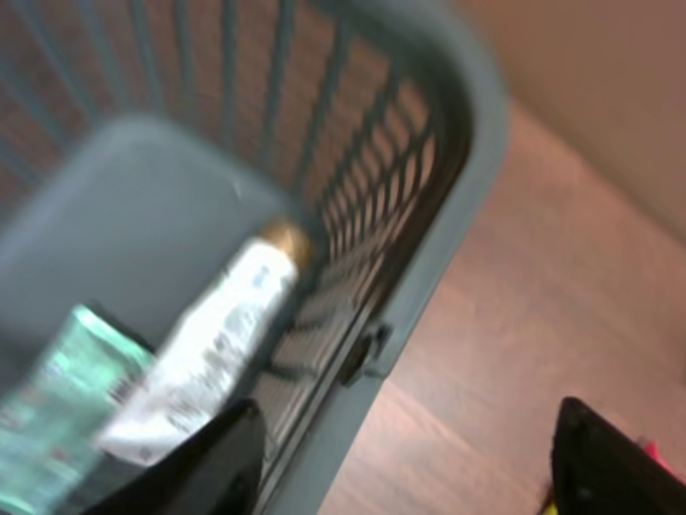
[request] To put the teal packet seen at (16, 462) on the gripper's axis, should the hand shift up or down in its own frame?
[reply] down
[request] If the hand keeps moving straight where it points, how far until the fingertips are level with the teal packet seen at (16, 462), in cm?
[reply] 14.7 centimetres
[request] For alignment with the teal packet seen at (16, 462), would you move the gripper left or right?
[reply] left
